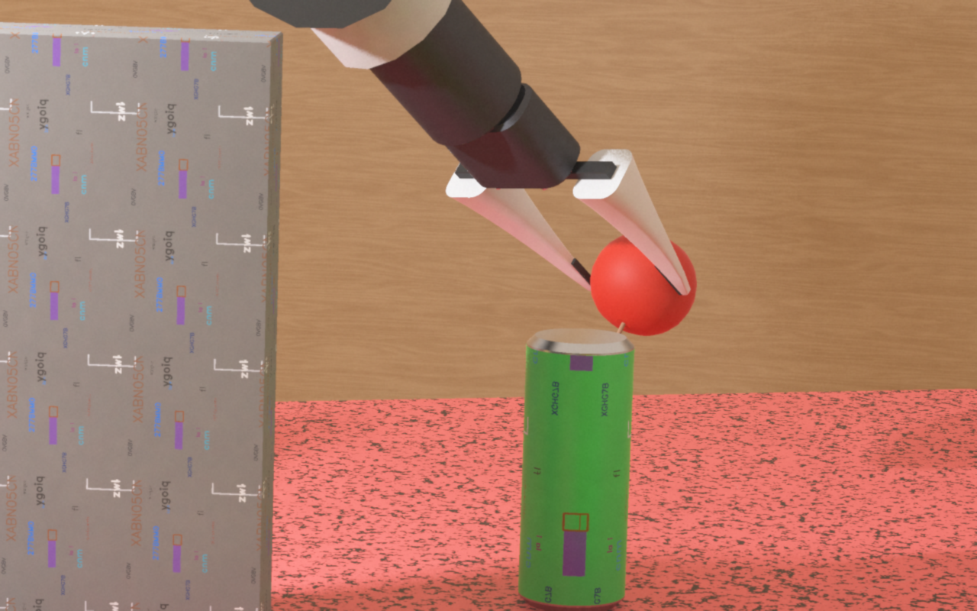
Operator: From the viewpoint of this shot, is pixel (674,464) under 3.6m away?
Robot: Yes
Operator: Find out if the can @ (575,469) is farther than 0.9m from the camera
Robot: Yes
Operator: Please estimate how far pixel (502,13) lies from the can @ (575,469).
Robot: Roughly 2.47m
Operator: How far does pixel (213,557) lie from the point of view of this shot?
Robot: Roughly 1.39m
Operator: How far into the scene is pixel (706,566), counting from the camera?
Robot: Roughly 1.66m
